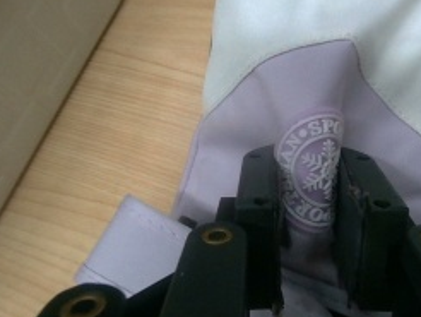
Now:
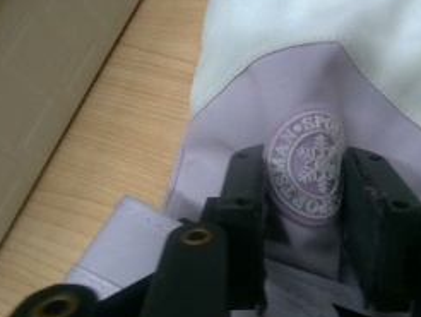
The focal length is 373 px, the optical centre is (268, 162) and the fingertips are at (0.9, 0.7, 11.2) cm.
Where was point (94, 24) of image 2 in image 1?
[74, 30]
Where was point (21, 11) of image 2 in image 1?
[5, 19]
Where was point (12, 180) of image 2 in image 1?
out of view
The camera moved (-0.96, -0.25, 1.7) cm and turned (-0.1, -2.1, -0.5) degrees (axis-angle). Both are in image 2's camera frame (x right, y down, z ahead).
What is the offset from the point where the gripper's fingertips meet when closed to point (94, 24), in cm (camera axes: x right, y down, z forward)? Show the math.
Same point in image 1: (74, 30)
Lens distortion: small
With the camera's turn undone = (74, 30) rotated by (0.1, 2.1, 0.5) degrees = (92, 30)
Disparity in y = 30 - 24 = 6 px, too small to triangulate
Depth ≈ 20.9 cm
Right of the camera = (x - centre x) × depth / focal length = (94 - 268) × 20.9 / 373 = -9.7 cm
Down from the camera = (y - centre y) × depth / focal length = (24 - 162) × 20.9 / 373 = -7.7 cm
Offset = (right, down, depth) - fingertips = (-9.7, -7.7, 20.9) - (0.9, 0.7, 11.2) = (-10.6, -8.4, 9.7) cm
Is that point where the fingertips would close? no
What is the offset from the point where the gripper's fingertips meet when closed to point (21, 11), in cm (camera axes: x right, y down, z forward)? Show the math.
Same point in image 1: (5, 19)
Lens distortion: small
With the camera's turn undone = (5, 19) rotated by (0.1, 2.1, 0.5) degrees = (26, 20)
Disparity in y = 20 - 11 = 9 px, too small to triangulate
Depth ≈ 16.7 cm
Right of the camera = (x - centre x) × depth / focal length = (21 - 268) × 16.7 / 373 = -11.1 cm
Down from the camera = (y - centre y) × depth / focal length = (11 - 162) × 16.7 / 373 = -6.8 cm
Offset = (right, down, depth) - fingertips = (-11.1, -6.8, 16.7) - (0.9, 0.7, 11.2) = (-12.0, -7.5, 5.5) cm
Is that point where the fingertips would close? no
